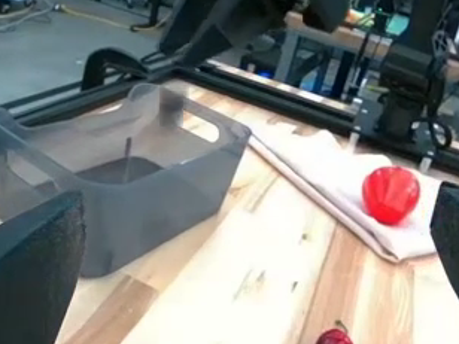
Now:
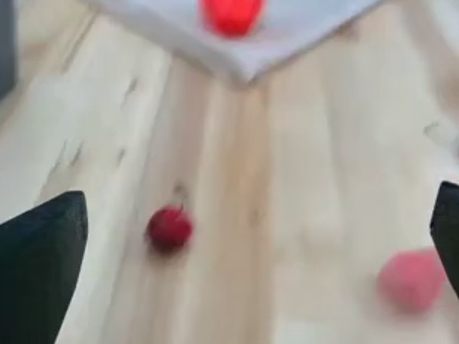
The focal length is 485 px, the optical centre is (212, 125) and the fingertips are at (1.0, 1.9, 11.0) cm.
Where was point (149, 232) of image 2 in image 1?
out of view
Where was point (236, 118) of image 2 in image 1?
[386, 285]
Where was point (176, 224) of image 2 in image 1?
out of view
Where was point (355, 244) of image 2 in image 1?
out of view
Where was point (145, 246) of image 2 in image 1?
out of view
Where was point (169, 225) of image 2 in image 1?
out of view
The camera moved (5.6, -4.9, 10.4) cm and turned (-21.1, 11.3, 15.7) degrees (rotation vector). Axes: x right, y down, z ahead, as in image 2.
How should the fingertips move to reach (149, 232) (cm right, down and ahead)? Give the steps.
Same point in image 1: out of view, so can't triangulate
Depth: about 24.9 cm
Right of the camera = (x - centre x) * depth / focal length = (149 - 212) * 24.9 / 485 = -3.2 cm
Down from the camera = (y - centre y) * depth / focal length = (232 - 125) * 24.9 / 485 = 5.5 cm
From the fingertips = (right, down, depth) - fingertips = (-3.2, 5.5, 24.9) - (1.0, 1.9, 11.0) = (-4.2, 3.6, 13.9) cm
Between the fingers? no
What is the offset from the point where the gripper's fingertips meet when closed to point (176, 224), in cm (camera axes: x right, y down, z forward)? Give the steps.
Same point in image 1: out of view, so can't triangulate
Depth: about 24.6 cm
Right of the camera = (x - centre x) * depth / focal length = (176 - 212) * 24.6 / 485 = -1.8 cm
Down from the camera = (y - centre y) * depth / focal length = (224 - 125) * 24.6 / 485 = 5.0 cm
From the fingertips = (right, down, depth) - fingertips = (-1.8, 5.0, 24.6) - (1.0, 1.9, 11.0) = (-2.8, 3.1, 13.6) cm
Between the fingers? no
